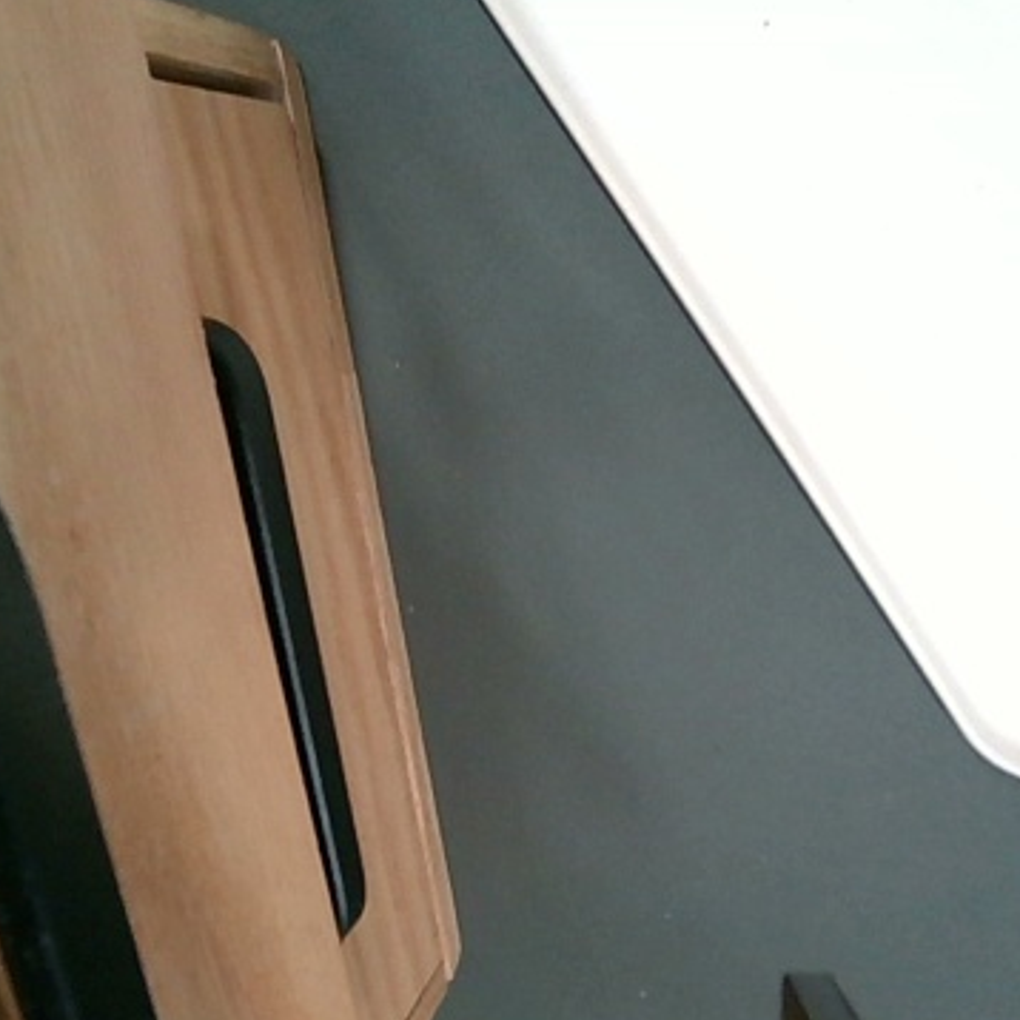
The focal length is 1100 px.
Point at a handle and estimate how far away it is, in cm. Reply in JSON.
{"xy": [252, 425], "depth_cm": 25.3}
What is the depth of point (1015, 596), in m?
0.34
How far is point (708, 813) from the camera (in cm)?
39.7
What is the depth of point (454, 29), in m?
0.33
